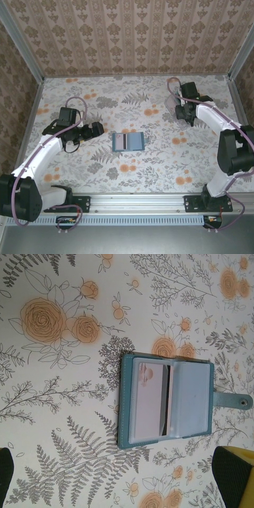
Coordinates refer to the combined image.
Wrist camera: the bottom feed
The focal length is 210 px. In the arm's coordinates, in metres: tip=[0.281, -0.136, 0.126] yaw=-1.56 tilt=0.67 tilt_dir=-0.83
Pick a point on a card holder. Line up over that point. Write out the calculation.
Card holder: pixel (165, 401)
Spot straight below the gripper: (50, 416)
Offset right in the image ≈ 0.136 m
Offset up in the image ≈ 0.005 m
Image right, in the arm's axes = (cos(yaw), sin(yaw)) = (cos(-1.56), sin(-1.56)) = (0.011, -1.000)
Image up, in the arm's axes = (-sin(yaw), cos(yaw)) = (1.000, 0.011)
Move = offset right · image right + offset up · image up = 0.136 · (0.011, -1.000) + 0.005 · (1.000, 0.011) = (0.006, -0.136) m
Target = tip + move = (0.281, -0.136) + (0.006, -0.136) = (0.287, -0.272) m
Distance to move = √(0.006² + (-0.136)²) = 0.136 m
Lined up already (within 0.02 m)? 0.136 ≥ 0.02, so no
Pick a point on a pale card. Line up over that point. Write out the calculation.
Pale card: pixel (147, 399)
Spot straight below the gripper: (50, 416)
Offset right in the image ≈ 0.108 m
Offset up in the image ≈ 0.009 m
Image right, in the arm's axes = (cos(yaw), sin(yaw)) = (cos(-1.56), sin(-1.56)) = (0.011, -1.000)
Image up, in the arm's axes = (-sin(yaw), cos(yaw)) = (1.000, 0.011)
Move = offset right · image right + offset up · image up = 0.108 · (0.011, -1.000) + 0.009 · (1.000, 0.011) = (0.010, -0.108) m
Target = tip + move = (0.281, -0.136) + (0.010, -0.108) = (0.291, -0.244) m
Distance to move = √(0.010² + (-0.108)²) = 0.108 m
Lined up already (within 0.02 m)? 0.108 ≥ 0.02, so no
